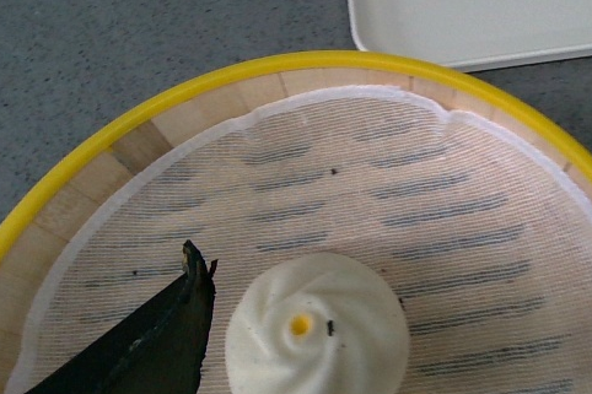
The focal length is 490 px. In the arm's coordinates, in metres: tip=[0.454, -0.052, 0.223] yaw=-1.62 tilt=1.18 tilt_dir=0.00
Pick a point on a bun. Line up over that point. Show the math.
Bun: at (317, 350)
Where the gripper would land: (413, 367)
Error right in the picture ≈ -0.025 m
Error up in the picture ≈ -0.001 m
Picture right, in the arm's axes = (cos(yaw), sin(yaw)) = (cos(-1.62), sin(-1.62)) = (-0.049, -0.999)
Picture up, in the arm's axes = (-sin(yaw), cos(yaw)) = (0.999, -0.049)
Move = error right · picture right + error up · picture up = -0.025 · (-0.049, -0.999) + (-0.001) · (0.999, -0.049) = (0.000, 0.025) m
New position = tip + move = (0.454, -0.052) + (0.000, 0.025) = (0.454, -0.027) m
Length of the move = √(0.000² + 0.025²) = 0.025 m
Lined up before the move (within 0.02 m)? 0.025 ≥ 0.02, so no
